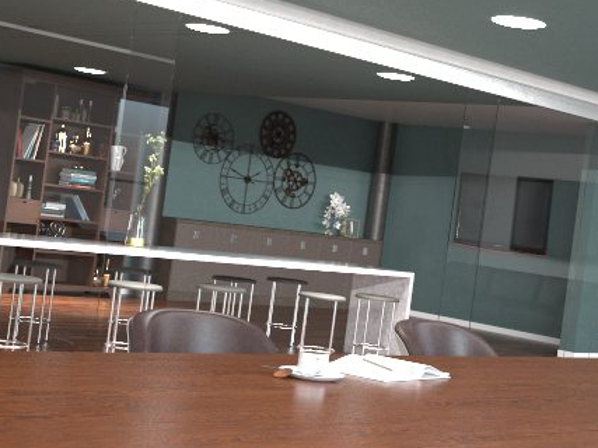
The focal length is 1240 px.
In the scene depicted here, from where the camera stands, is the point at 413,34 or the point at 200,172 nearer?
the point at 413,34

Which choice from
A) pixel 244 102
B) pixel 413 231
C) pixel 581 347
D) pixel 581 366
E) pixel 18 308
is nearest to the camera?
pixel 581 366

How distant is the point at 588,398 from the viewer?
2937mm

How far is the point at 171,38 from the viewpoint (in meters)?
5.64

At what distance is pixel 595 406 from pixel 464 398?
1.12 ft

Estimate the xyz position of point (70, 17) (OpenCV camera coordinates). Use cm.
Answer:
(-94, -86, 529)

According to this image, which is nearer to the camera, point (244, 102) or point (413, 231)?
point (244, 102)

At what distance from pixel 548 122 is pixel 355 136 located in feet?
23.4

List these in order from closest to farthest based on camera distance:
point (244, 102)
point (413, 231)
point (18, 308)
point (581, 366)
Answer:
point (581, 366)
point (18, 308)
point (244, 102)
point (413, 231)

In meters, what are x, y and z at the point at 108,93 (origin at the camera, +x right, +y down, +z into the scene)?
(-0.81, -0.56, 5.44)

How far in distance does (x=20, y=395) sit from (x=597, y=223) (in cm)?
637

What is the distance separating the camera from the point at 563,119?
764 centimetres

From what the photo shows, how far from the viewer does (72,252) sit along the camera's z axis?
540 cm

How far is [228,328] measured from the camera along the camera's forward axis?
339 cm

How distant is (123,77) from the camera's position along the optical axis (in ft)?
18.0

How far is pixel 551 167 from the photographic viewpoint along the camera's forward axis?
7603mm

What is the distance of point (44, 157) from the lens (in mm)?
5269

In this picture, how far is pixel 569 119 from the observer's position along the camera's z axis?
7.68m

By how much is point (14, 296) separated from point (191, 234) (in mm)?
7405

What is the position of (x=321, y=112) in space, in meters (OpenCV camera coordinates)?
(0.26, -1.27, 14.21)

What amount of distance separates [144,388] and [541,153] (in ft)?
18.2

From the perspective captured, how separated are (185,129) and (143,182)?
741 cm

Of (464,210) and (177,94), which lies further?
(177,94)
